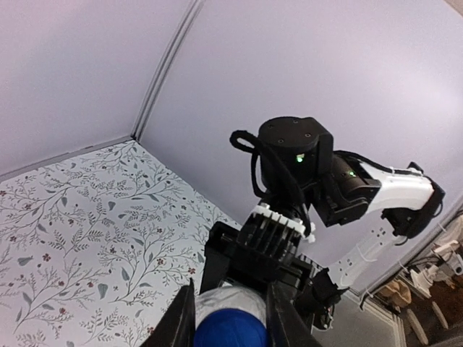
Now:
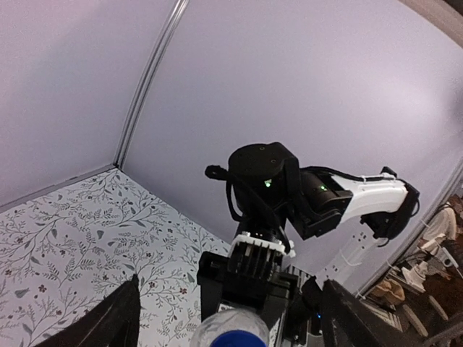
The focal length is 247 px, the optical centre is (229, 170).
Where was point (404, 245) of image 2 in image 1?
[418, 247]
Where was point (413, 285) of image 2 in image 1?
[420, 289]
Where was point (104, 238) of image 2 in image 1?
[115, 209]
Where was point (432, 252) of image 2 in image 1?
[445, 258]
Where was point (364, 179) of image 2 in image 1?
[393, 171]
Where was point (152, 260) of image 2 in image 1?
[162, 236]
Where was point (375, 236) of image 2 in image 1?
[394, 233]
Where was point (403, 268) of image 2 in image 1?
[412, 271]
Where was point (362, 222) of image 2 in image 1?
[382, 217]
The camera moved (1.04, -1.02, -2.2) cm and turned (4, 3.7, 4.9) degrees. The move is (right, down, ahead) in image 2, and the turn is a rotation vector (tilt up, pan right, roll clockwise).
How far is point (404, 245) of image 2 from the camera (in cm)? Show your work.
In image 1: (418, 247)
Lens distortion: too large to triangulate
Estimated depth ~ 64.5 cm
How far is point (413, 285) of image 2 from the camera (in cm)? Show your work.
In image 1: (420, 289)
Lens distortion: too large to triangulate
Estimated depth ~ 97.1 cm
